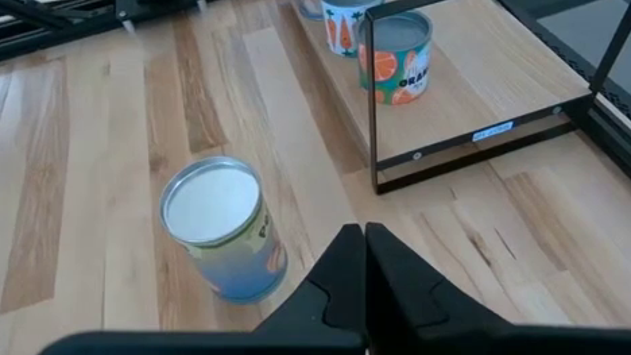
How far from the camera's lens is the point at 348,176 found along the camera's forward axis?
0.405m

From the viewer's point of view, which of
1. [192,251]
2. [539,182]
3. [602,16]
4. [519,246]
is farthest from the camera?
[602,16]

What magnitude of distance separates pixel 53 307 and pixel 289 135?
25.6cm

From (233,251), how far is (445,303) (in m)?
0.232

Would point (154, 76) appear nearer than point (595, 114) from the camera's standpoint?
No

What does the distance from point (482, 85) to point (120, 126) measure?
381 mm

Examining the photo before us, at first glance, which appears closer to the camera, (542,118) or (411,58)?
(411,58)

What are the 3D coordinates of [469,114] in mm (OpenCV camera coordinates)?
(132, -54, 373)

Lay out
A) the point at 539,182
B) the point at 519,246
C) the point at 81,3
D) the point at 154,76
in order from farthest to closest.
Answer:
the point at 81,3
the point at 154,76
the point at 539,182
the point at 519,246

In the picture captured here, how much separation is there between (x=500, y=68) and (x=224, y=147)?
277 millimetres

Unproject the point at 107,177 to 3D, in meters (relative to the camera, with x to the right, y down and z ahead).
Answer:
(-0.211, 0.000, 0.443)

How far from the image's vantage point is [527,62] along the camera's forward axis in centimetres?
40.2

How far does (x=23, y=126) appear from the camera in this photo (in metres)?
0.511

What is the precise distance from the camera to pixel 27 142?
0.493 meters

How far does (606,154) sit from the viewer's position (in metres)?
0.383

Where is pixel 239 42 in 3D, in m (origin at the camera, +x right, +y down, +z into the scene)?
(-0.098, -0.174, 0.561)

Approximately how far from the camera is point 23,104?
538 mm

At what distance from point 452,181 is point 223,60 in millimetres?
318

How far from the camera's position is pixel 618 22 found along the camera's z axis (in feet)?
5.820

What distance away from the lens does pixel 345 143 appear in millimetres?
430

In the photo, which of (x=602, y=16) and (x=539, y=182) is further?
(x=602, y=16)

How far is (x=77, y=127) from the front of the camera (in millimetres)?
497

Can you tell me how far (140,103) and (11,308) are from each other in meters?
0.249
